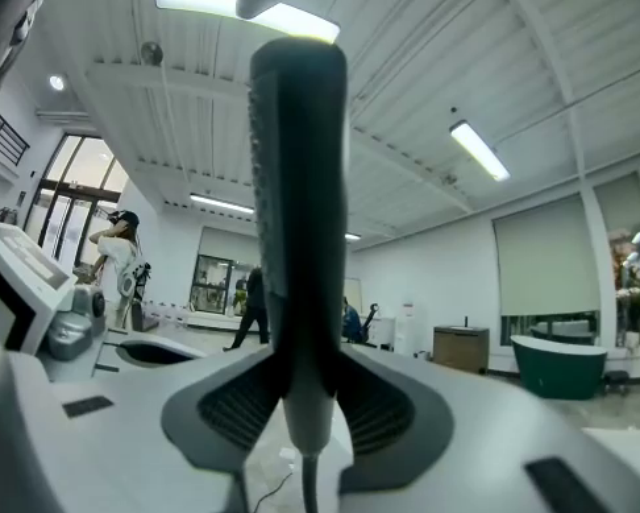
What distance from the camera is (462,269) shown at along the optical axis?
312.9 centimetres

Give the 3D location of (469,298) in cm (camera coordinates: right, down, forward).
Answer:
(256.6, 75.2, 294.5)

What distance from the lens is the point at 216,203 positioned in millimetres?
3141

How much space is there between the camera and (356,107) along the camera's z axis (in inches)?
62.54

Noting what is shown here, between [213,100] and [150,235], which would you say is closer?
[213,100]

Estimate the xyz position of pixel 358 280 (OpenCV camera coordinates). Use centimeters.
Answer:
(105.4, 64.8, 531.5)

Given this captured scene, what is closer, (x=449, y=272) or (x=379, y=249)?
(x=449, y=272)

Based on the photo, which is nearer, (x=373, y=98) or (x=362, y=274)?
(x=373, y=98)

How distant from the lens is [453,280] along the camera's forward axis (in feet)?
10.684

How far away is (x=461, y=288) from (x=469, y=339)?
3.412ft

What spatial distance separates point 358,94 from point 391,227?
3369 mm

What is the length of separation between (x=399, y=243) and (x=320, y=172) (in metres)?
4.835

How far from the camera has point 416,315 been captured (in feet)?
12.286

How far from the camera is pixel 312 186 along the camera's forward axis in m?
0.060

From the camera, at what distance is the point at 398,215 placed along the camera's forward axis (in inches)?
151.26

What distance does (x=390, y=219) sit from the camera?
405.8cm

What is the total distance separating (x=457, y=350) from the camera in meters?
2.476

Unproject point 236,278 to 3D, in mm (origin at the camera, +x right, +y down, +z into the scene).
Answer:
(-2091, 579, 4718)

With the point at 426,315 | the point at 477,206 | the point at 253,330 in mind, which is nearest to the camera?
the point at 477,206

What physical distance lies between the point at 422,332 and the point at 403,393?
170.00 inches

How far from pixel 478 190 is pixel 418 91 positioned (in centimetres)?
213.4

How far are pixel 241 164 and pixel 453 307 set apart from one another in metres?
4.253

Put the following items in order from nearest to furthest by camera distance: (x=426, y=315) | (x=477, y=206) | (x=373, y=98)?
(x=373, y=98), (x=477, y=206), (x=426, y=315)
